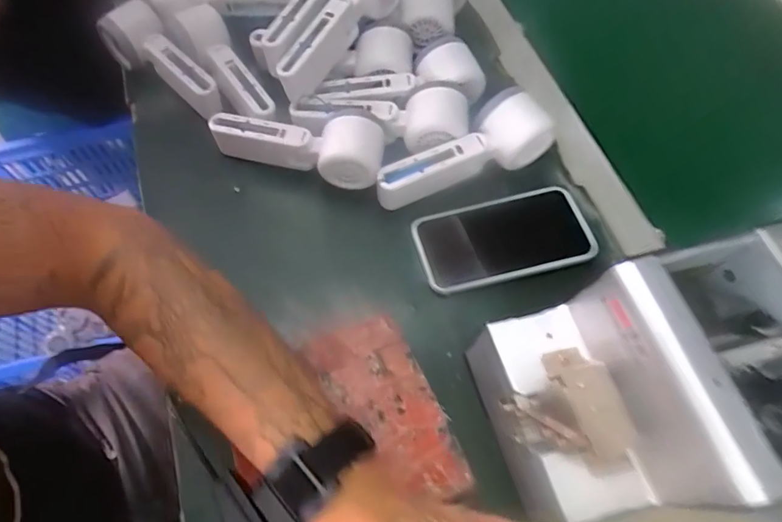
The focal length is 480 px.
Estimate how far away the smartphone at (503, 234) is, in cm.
42.6
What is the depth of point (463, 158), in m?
0.41
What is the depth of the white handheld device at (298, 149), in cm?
46.3
